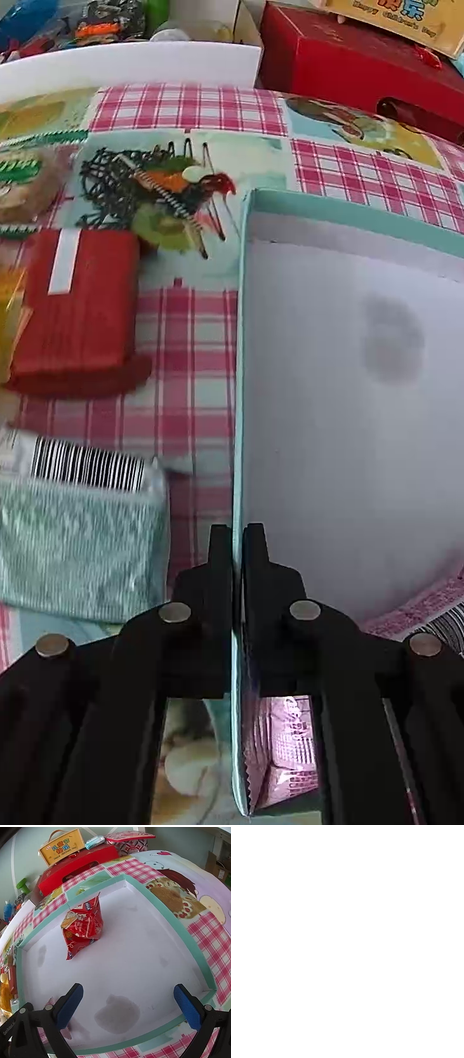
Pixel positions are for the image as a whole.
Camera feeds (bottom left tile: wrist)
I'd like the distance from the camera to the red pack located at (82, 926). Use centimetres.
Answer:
I'd estimate 12.4 centimetres.
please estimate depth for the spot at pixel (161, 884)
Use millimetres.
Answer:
It's roughly 178 millimetres from the lens.
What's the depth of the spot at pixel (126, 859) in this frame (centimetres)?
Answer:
Roughly 24.8 centimetres from the viewpoint.
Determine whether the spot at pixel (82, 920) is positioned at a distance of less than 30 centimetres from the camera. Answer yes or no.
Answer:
Yes.
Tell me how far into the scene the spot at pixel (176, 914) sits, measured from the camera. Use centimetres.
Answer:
I'd say 14.4 centimetres.
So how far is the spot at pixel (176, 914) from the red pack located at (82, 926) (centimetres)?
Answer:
Close to 13.5 centimetres.
